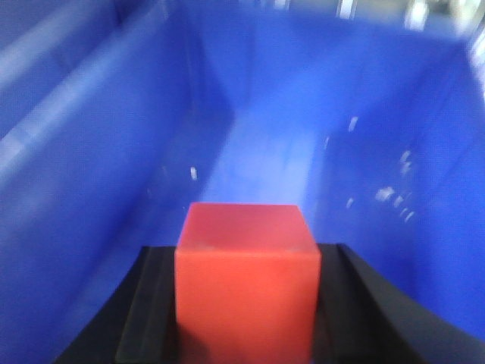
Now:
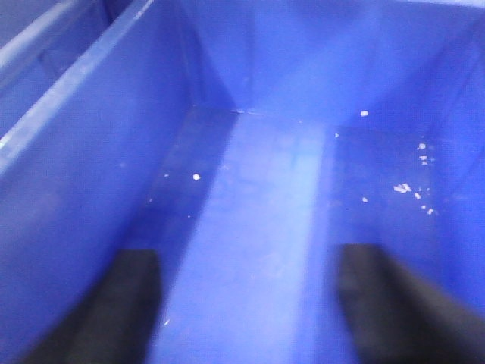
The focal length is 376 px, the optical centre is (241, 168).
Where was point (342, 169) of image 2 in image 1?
[330, 173]
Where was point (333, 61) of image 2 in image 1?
[326, 72]
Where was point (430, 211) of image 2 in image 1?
[412, 213]
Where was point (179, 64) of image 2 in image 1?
[182, 67]
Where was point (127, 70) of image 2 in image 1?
[135, 69]
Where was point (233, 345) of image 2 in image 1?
hidden
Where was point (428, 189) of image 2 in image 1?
[410, 193]
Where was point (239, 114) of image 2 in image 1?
[236, 118]
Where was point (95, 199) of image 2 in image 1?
[99, 186]
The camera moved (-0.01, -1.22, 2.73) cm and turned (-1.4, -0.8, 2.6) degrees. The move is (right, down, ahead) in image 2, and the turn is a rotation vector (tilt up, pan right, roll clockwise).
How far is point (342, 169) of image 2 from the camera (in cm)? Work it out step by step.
In image 1: (330, 173)
Lens distortion: small
Corrected for the turn = (330, 173) rotated by (1.4, 0.8, -2.6) degrees = (335, 160)
Disparity in y = 160 - 169 = -9 px, too small to triangulate
Estimated depth: about 43.6 cm
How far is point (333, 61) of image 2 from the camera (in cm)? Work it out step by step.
In image 1: (326, 72)
Lens distortion: small
Corrected for the turn = (326, 72) rotated by (1.4, 0.8, -2.6) degrees = (327, 58)
Disparity in x = 327 - 333 = -6 px, too small to triangulate
Estimated depth: about 42.9 cm
